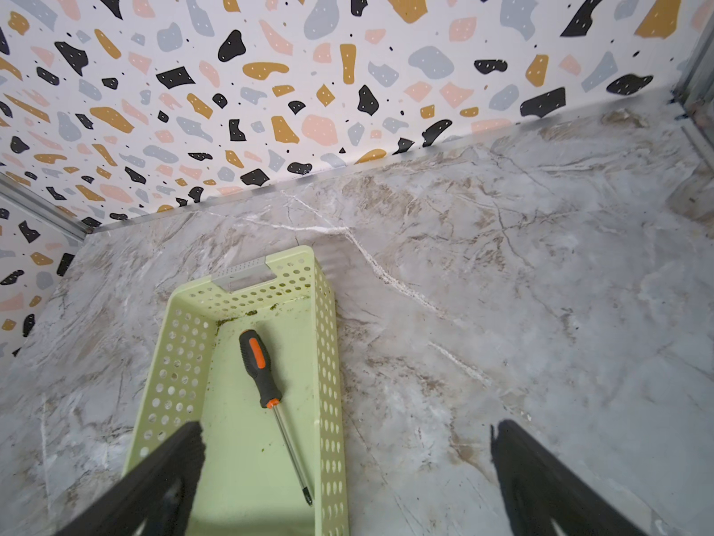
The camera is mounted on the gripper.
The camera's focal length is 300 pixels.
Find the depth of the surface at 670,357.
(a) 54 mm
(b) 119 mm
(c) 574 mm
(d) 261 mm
(d)

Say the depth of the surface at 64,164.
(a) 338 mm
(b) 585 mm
(b)

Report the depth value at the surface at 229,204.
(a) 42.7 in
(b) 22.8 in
(b)

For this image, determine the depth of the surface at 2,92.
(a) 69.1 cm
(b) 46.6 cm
(b)

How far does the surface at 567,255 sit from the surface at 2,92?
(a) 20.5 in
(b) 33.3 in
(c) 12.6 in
(b)

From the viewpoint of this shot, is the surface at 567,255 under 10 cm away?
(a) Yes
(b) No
(b)

